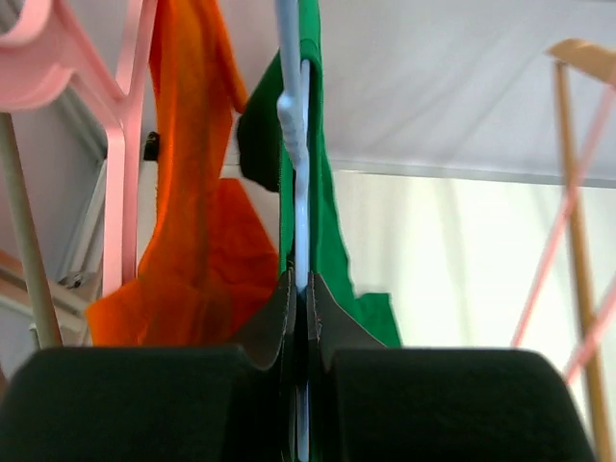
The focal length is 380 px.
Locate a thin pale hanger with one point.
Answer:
(303,192)

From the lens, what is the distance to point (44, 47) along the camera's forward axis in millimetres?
101

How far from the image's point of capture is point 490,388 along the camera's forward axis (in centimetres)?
3.2

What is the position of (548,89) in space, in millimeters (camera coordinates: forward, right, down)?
(526, 338, -205)

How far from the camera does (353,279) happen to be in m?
0.573

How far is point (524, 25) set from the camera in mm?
440

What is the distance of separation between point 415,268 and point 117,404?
1.928ft

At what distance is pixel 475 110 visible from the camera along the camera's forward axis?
562mm

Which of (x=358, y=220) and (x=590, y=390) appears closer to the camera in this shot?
(x=590, y=390)

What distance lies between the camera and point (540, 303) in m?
0.575

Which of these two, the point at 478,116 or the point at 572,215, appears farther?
the point at 478,116

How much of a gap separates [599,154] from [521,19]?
0.355 meters

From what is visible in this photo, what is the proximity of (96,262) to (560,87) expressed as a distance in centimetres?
58.1

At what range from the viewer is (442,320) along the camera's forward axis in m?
0.553

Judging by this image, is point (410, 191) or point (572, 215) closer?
point (572, 215)

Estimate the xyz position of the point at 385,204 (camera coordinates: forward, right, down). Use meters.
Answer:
(0.639, 0.129, -0.051)

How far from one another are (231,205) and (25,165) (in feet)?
0.882

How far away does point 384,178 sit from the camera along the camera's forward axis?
2.180 feet
